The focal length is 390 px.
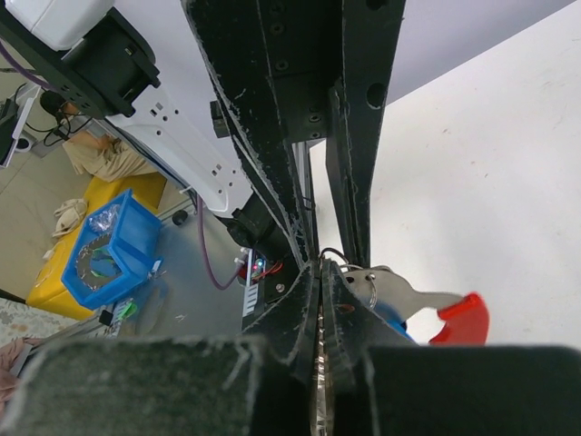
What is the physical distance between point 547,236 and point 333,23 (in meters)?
0.409

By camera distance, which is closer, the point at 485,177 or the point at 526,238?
the point at 526,238

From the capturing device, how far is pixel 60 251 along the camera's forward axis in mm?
2678

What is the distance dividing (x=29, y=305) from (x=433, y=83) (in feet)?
8.623

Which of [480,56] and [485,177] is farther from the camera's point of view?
[480,56]

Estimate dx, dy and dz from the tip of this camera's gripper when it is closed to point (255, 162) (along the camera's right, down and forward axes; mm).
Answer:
(-25, -40, 3)

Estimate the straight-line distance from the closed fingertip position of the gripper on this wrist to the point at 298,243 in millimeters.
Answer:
19

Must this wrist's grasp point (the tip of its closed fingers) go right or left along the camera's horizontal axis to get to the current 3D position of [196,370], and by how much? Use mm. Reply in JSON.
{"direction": "left", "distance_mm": 20}

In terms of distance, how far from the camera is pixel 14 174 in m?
2.773

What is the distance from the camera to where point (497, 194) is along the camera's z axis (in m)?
0.494

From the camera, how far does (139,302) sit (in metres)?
0.854

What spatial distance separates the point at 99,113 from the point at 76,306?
2.342m

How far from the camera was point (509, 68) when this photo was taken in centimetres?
62.1

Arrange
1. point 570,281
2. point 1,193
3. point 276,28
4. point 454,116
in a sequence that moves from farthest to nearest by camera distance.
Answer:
point 1,193
point 454,116
point 570,281
point 276,28

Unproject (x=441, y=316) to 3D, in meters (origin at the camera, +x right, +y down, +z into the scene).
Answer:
(0.069, 0.045, 0.172)

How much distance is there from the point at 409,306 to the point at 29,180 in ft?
10.698

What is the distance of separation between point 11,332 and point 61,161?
1.324m

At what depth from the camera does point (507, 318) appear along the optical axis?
39.5 centimetres

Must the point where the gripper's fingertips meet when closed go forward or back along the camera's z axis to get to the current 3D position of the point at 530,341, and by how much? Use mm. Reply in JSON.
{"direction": "forward", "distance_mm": 220}

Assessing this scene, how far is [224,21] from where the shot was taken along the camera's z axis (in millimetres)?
121

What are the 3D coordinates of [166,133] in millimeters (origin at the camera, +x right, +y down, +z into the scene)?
(-152, -104, 499)

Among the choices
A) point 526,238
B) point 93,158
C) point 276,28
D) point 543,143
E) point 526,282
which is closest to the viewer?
point 276,28

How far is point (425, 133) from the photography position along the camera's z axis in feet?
2.127

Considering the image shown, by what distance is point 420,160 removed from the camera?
0.618 m

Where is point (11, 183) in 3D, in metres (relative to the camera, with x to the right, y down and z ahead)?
(-1.834, -0.224, 2.741)

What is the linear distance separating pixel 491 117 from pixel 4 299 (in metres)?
2.700
